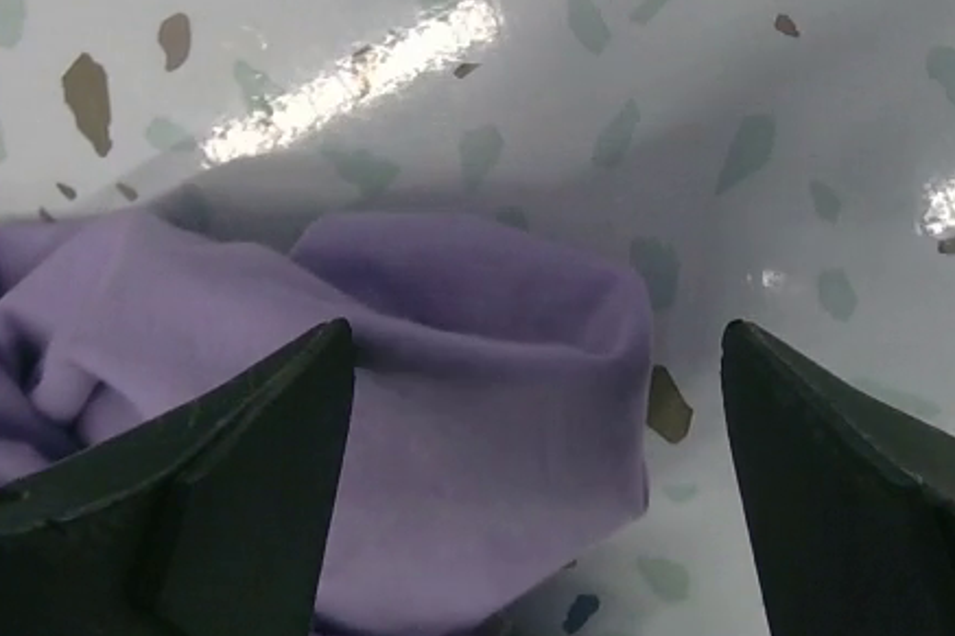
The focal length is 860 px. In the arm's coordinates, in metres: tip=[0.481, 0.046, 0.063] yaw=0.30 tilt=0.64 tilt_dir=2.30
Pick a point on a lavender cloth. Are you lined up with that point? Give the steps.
Lavender cloth: pixel (42, 337)
Spot straight below the gripper: (578, 290)
Gap right in the picture ≈ -0.130 m
Gap up in the picture ≈ -0.021 m
Picture right, in the arm's axes = (cos(yaw), sin(yaw)) = (cos(0.30), sin(0.30)) = (0.955, 0.296)
Picture up, in the arm's axes = (-sin(yaw), cos(yaw)) = (-0.296, 0.955)
Move = gap right · picture right + gap up · picture up = -0.130 · (0.955, 0.296) + (-0.021) · (-0.296, 0.955) = (-0.118, -0.059) m
Target = tip + move = (0.481, 0.046) + (-0.118, -0.059) = (0.363, -0.013) m
Distance to move = √((-0.118)² + (-0.059)²) = 0.132 m
Lined up (within 0.02 m)? 0.132 ≥ 0.02, so no
